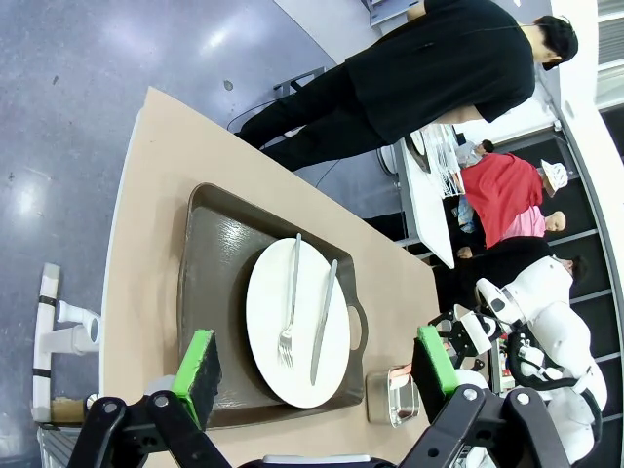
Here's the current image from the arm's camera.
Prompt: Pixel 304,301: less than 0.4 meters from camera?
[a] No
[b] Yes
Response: [a] No

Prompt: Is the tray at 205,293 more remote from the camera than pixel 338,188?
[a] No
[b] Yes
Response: [a] No

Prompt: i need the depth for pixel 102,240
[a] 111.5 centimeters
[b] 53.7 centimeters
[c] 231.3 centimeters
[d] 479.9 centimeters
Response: [a] 111.5 centimeters

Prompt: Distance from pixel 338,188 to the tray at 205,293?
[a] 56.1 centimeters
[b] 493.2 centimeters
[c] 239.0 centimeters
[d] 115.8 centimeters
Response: [c] 239.0 centimeters

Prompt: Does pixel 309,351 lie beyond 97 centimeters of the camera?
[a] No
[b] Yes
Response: [a] No

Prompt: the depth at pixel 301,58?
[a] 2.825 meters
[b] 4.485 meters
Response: [a] 2.825 meters

